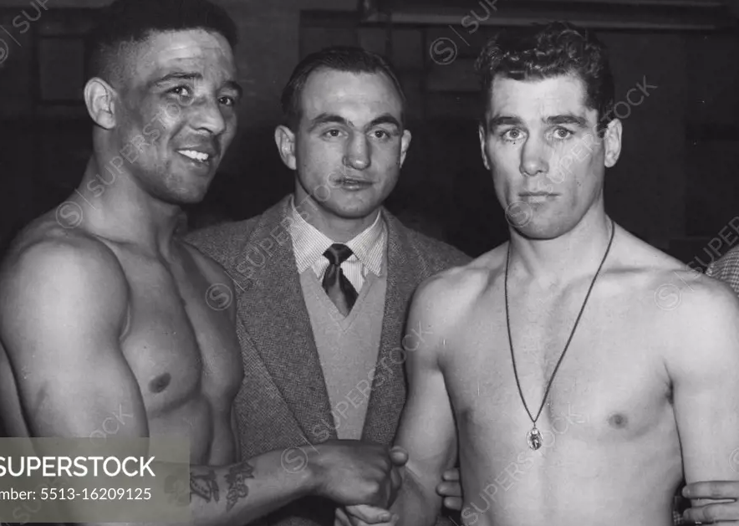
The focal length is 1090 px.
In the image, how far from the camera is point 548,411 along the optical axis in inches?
97.6

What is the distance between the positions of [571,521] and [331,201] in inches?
48.2

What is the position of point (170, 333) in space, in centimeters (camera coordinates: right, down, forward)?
(-45, 16, 247)

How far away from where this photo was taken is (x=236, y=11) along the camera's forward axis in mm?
5846

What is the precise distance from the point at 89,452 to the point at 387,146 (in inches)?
55.3

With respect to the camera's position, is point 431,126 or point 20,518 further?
point 431,126

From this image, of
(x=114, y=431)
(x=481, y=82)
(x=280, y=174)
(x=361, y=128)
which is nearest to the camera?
(x=114, y=431)

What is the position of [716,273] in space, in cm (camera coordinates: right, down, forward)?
(99, 3, 311)

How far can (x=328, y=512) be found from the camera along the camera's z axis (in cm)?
317

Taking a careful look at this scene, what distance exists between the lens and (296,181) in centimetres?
334

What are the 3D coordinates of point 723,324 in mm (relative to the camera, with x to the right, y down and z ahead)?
(761, 133, 2356)

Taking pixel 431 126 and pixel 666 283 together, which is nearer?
pixel 666 283

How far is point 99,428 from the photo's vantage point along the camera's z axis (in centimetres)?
223

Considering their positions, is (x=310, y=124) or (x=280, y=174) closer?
(x=310, y=124)

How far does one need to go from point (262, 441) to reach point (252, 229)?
0.65 m

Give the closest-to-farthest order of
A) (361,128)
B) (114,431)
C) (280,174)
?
(114,431)
(361,128)
(280,174)

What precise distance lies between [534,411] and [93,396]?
983 mm

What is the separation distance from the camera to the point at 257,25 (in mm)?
5882

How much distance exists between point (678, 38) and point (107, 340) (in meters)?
4.97

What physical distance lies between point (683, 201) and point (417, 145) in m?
1.60

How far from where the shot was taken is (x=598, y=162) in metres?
2.55

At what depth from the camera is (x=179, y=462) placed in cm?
239

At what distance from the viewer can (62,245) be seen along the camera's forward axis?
91.1 inches
